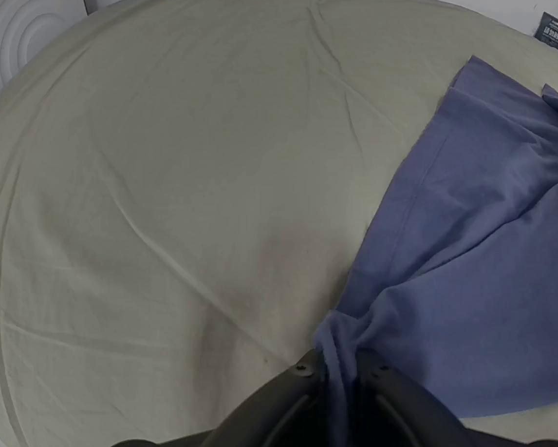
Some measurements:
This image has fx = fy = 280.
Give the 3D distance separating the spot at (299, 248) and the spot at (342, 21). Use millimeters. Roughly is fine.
About 397 mm
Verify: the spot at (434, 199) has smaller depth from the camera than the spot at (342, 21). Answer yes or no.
Yes
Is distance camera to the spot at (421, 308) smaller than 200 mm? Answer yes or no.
Yes
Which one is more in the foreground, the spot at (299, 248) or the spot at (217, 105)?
The spot at (299, 248)
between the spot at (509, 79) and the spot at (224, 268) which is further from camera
The spot at (509, 79)
